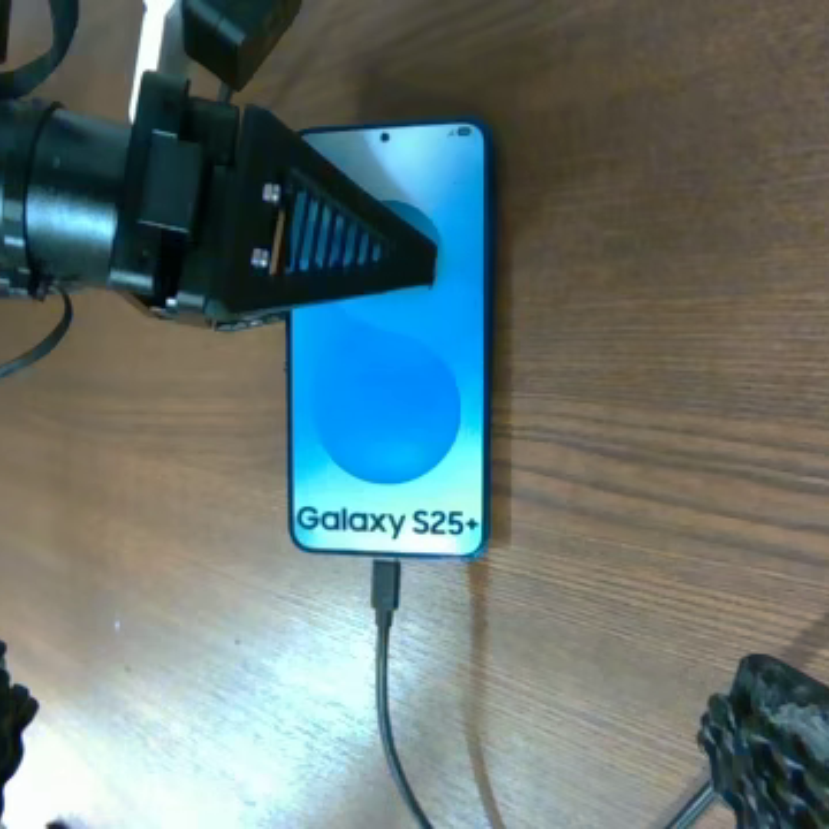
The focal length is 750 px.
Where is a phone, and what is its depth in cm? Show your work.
Location: (390, 353)
Endpoints: (288, 339), (489, 339)
Apparent span = 489 - 288 = 201 px
Physical span ≈ 7.4 cm
Distance = focal length × physical span / apparent span = 750 × 7.4 / 201 = 27.6 cm
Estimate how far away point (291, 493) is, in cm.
29.1
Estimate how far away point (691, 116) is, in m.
0.22
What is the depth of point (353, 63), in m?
0.32
